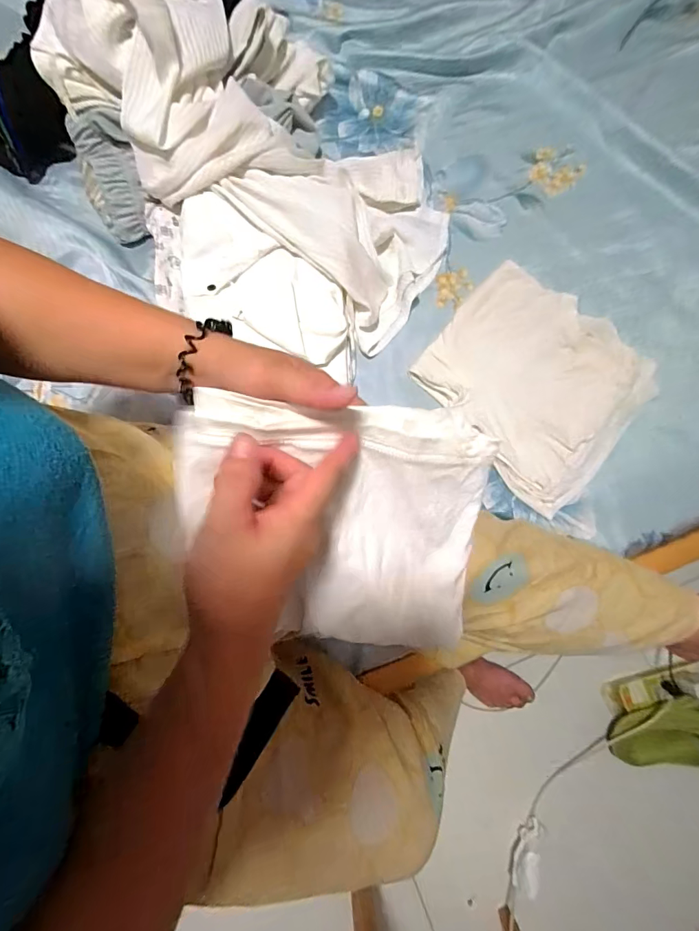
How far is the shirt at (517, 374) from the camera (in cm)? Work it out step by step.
Edge pixels: (450, 321), (613, 449)
Real span ≈ 28.1 cm
Span in pixels = √((613 − 450)² + (449 − 321)²) = 207 px
Focal length ≈ 410 px
Depth = focal length × real span ÷ span in pixels = 410 × 28.1 ÷ 207 = 55.7 cm
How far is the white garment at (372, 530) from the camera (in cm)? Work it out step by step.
Edge pixels: (176, 503), (482, 503)
Real span ≈ 23.2 cm
Span in pixels = 482 − 176 = 306 px
Depth = focal length × real span ÷ span in pixels = 410 × 23.2 ÷ 306 = 31.1 cm
